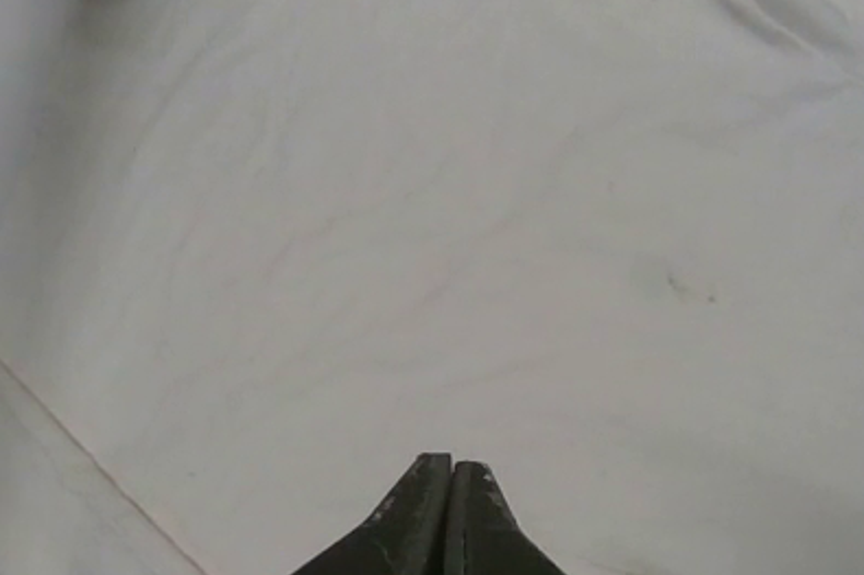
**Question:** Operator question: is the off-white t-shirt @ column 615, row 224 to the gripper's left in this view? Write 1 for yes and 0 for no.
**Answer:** 0

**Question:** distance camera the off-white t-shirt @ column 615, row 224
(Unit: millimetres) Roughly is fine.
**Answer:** About 288 millimeters.

